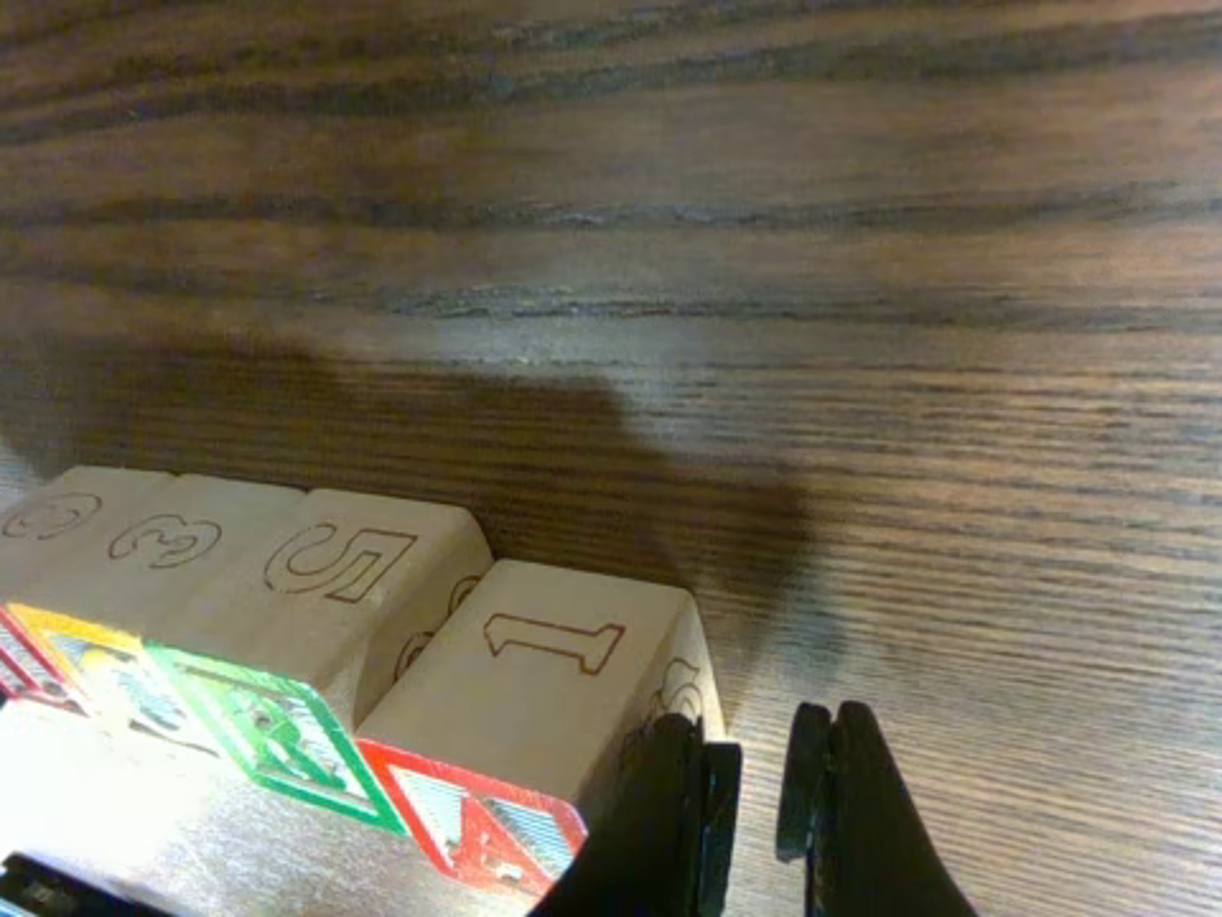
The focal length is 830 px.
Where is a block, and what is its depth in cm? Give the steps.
Position in the image: (566, 658)
Endpoints: (411, 825), (678, 588)
Size in pixels = sqrt((678 - 411)^2 + (825 - 588)^2) = 357 px
Physical size: about 4.1 cm
Depth = focal length * physical size / size in pixels = 830 * 4.1 / 357 = 9.5 cm
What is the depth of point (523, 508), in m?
0.106
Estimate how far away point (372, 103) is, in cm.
7.9
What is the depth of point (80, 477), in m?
0.136
